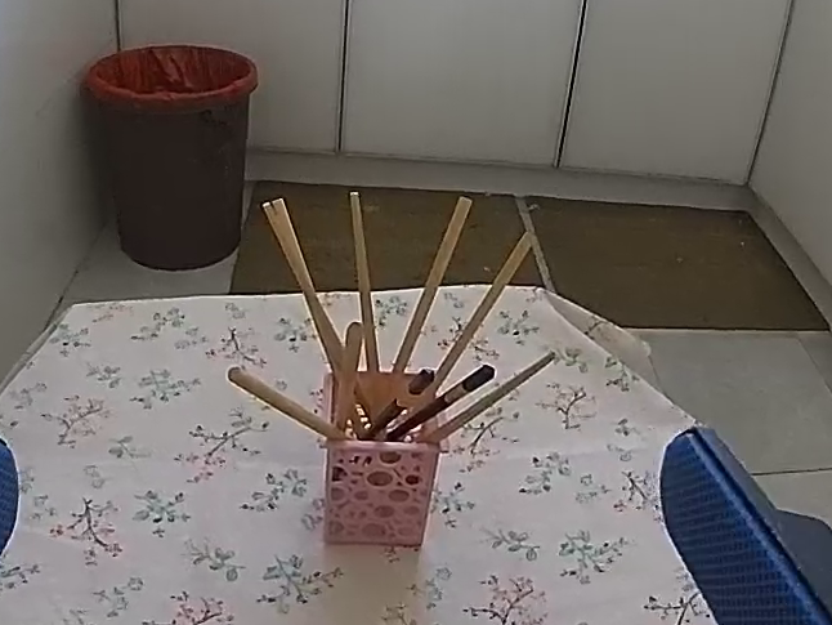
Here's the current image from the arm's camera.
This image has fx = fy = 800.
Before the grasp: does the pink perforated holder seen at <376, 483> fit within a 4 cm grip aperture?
Nope

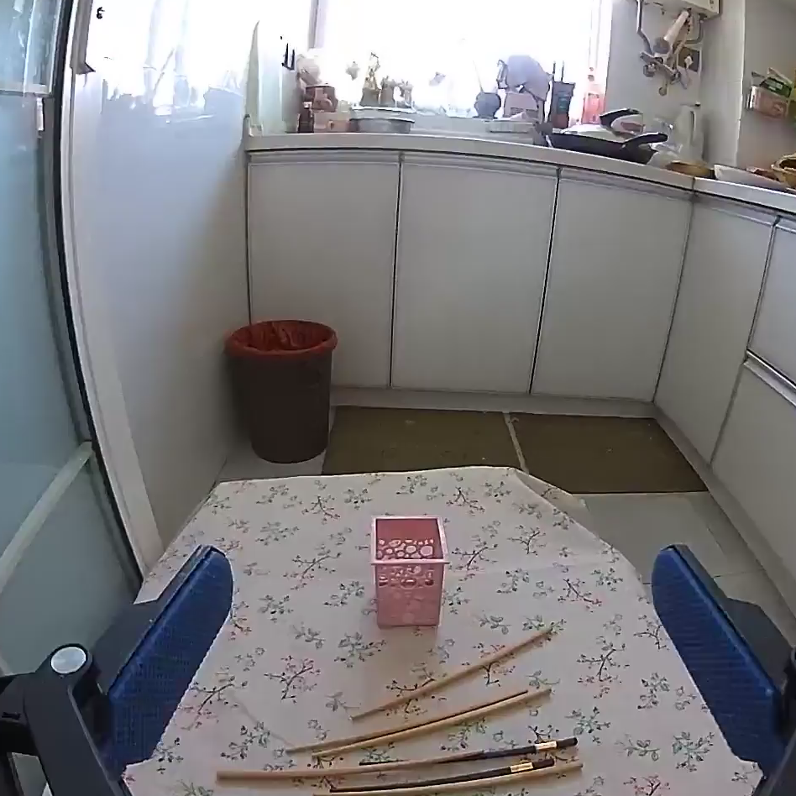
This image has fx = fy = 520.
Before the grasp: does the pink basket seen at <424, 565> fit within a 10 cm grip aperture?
Yep

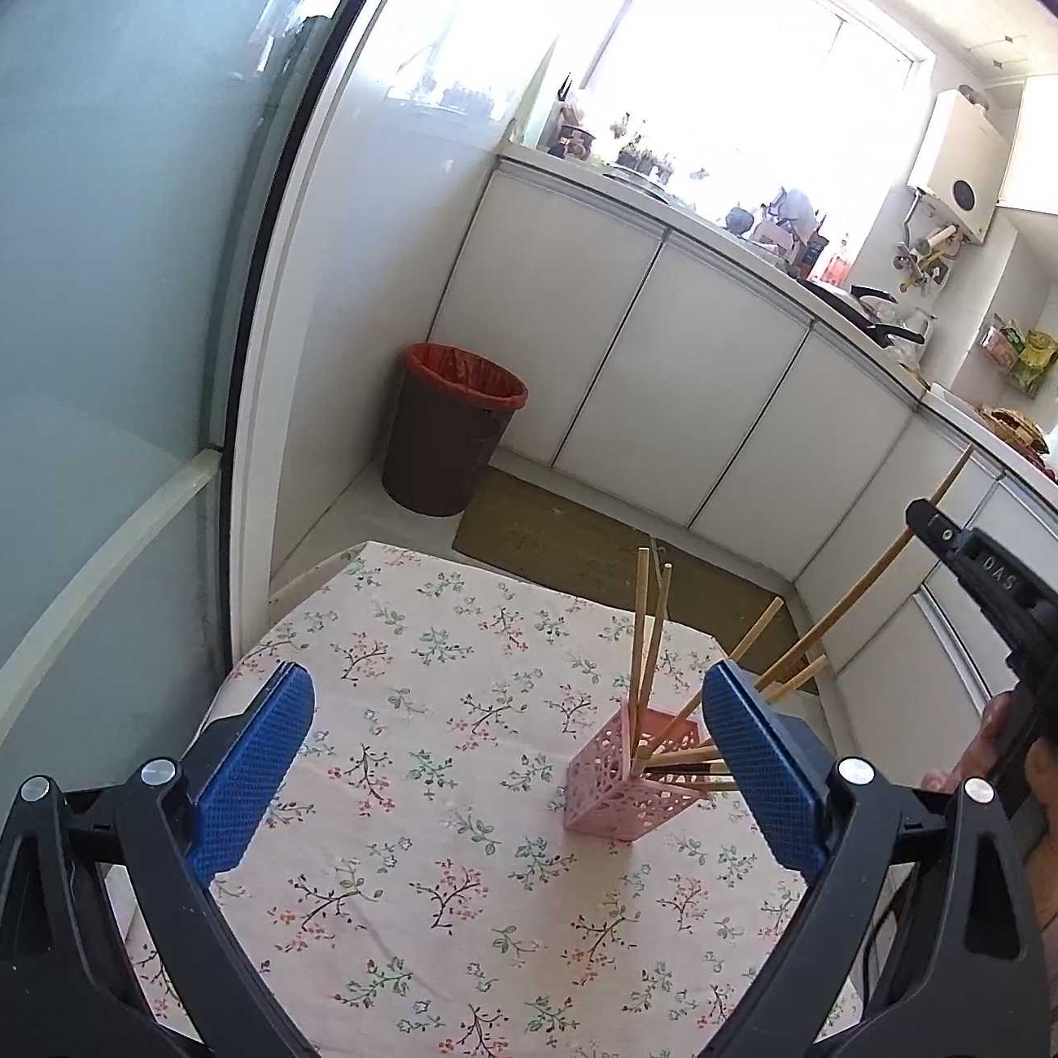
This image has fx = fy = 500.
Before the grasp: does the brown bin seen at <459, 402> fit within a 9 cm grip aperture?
Nope

